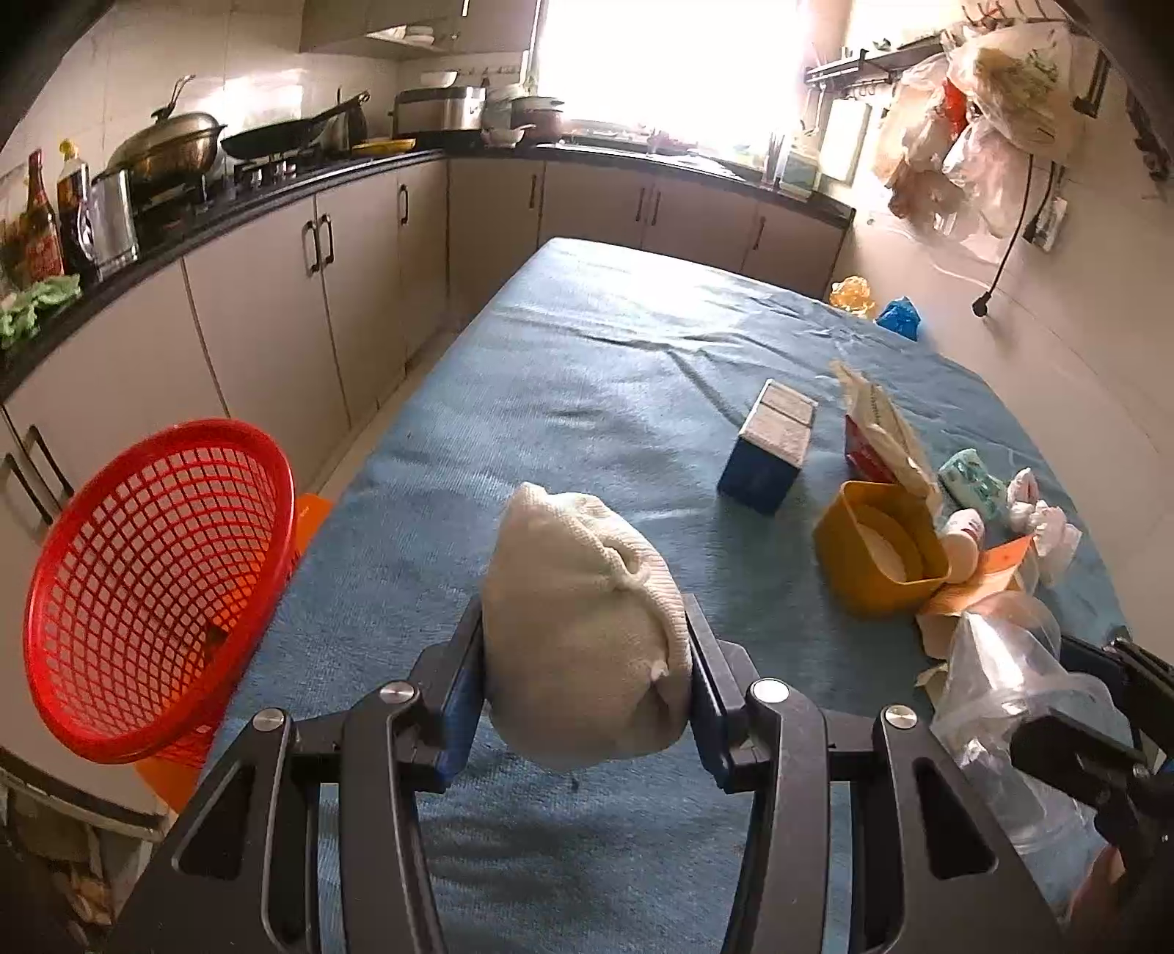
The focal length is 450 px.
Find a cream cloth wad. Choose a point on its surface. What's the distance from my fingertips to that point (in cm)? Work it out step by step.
Where the fingertips would meet: at (583, 605), depth ≈ 13.1 cm
Cream cloth wad: at (583, 632), depth ≈ 8.8 cm
Ahead = object depth - fingertip depth = 8.8 - 13.1 = -4.3 cm
Right of the fingertips ≈ 0.0 cm
Down from the fingertips ≈ -0.5 cm
Straight-line distance = sqrt(ahead^2 + right^2 + down^2) = sqrt((-4.3)^2 + 0.0^2 + (-0.5)^2) = 4.3 cm
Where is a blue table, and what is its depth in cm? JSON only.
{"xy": [587, 380], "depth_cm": 27.8}
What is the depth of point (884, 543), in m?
0.213
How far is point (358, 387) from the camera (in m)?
1.178
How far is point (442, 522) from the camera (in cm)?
18.3
